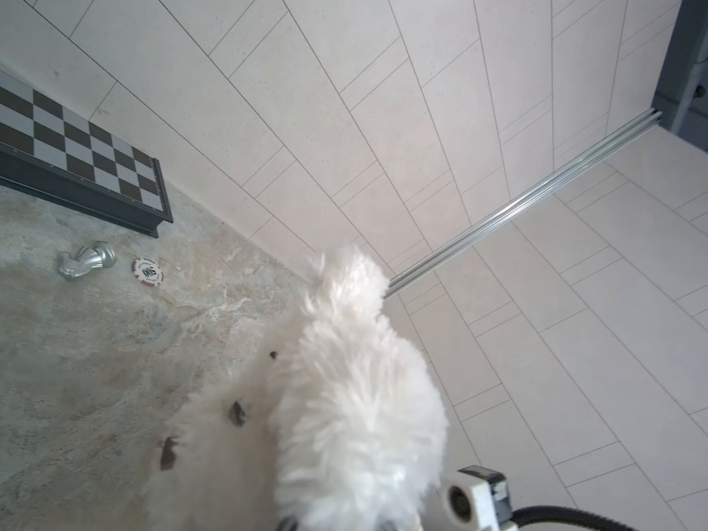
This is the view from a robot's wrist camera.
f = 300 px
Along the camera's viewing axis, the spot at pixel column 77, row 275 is 29 cm out.
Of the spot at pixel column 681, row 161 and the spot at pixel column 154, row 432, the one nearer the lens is the spot at pixel column 154, row 432.
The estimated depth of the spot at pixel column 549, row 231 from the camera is 84 cm.
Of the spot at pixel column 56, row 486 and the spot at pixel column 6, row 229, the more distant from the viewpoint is the spot at pixel column 6, row 229.
